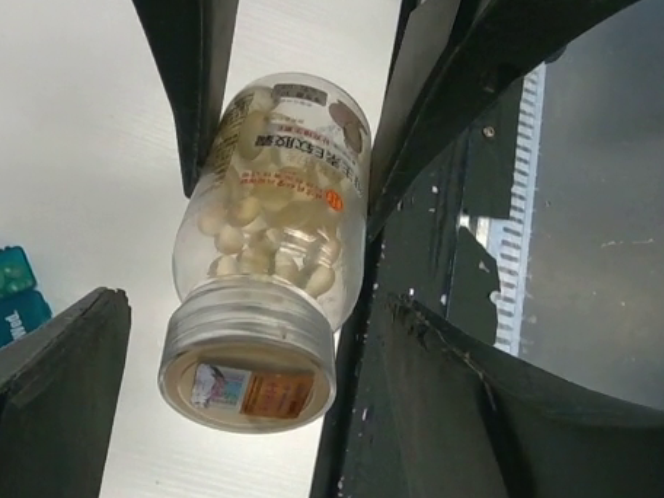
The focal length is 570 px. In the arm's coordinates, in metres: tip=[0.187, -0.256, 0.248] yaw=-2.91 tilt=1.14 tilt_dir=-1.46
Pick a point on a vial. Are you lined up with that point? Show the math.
Vial: at (270, 243)
Where the gripper would land if it went straight down: (253, 303)
Gap right in the picture ≈ 0.000 m
Gap up in the picture ≈ 0.012 m
Picture right, in the arm's axes = (cos(yaw), sin(yaw)) = (cos(-2.91), sin(-2.91)) = (-0.973, -0.230)
Picture up, in the arm's axes = (-sin(yaw), cos(yaw)) = (0.230, -0.973)
Move = gap right × picture right + gap up × picture up = 0.000 × (-0.973, -0.230) + 0.012 × (0.230, -0.973) = (0.003, -0.012) m
Goal = tip + move = (0.187, -0.256) + (0.003, -0.012) = (0.190, -0.268) m
Distance to move = √(0.003² + (-0.012)²) = 0.012 m
Lined up (within 0.02 m)? 0.012 < 0.02, so yes
